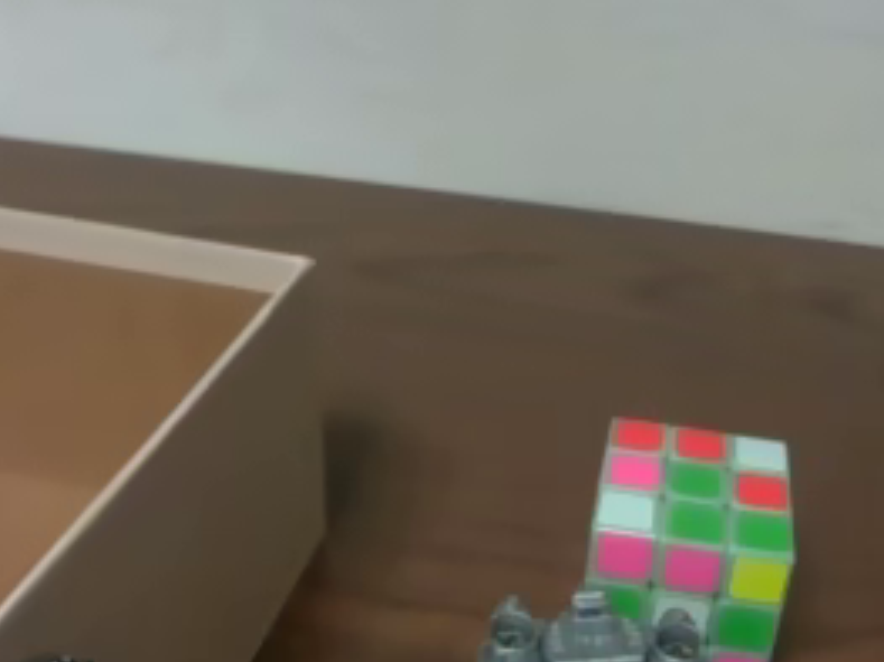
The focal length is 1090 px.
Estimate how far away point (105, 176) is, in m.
0.58
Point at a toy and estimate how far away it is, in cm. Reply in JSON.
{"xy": [690, 532], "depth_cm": 29.6}
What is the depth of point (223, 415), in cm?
26.1
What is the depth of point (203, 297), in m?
0.32
